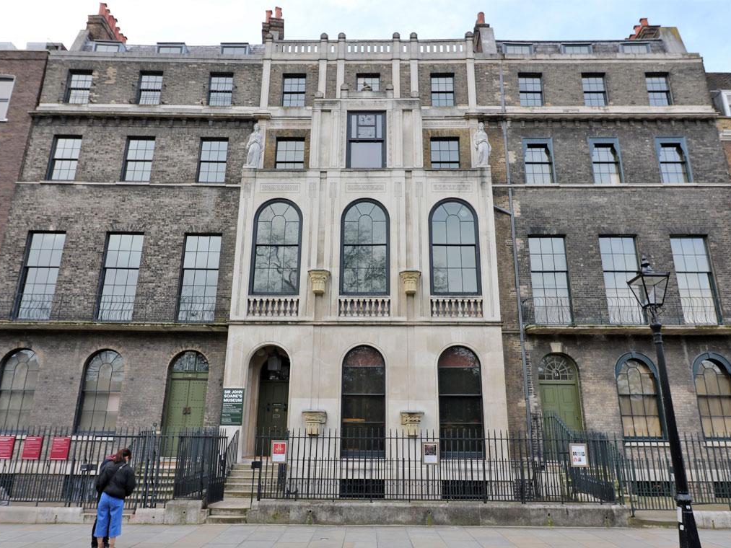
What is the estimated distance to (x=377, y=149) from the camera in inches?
697

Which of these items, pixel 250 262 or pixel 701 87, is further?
pixel 701 87

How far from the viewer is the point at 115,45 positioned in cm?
2210

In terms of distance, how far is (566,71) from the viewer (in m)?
20.1

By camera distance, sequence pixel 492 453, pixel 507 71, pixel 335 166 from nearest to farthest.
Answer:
pixel 492 453 < pixel 335 166 < pixel 507 71

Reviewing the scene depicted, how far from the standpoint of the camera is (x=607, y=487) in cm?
1145

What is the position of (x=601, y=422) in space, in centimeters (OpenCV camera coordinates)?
(798, 505, 1573)

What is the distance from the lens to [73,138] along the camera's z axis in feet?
63.9

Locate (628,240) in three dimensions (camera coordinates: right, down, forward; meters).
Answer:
(10.13, -1.29, 17.93)

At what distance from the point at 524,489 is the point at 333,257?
901 centimetres

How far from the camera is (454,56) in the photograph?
20437 millimetres

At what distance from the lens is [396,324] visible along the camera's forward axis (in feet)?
49.8

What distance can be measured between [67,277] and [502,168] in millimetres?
17312

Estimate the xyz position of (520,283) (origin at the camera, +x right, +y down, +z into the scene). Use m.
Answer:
(5.76, 0.36, 17.26)

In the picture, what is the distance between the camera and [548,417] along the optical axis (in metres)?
15.8

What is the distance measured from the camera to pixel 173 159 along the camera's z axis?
19.0 metres

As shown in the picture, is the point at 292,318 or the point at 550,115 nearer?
the point at 292,318

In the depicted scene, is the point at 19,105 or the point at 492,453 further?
the point at 19,105

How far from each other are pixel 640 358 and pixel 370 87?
573 inches

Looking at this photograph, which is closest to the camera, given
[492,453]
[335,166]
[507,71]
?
[492,453]

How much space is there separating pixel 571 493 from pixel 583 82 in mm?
16560

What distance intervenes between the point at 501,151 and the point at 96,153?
16589mm

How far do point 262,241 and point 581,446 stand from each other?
11.6 metres
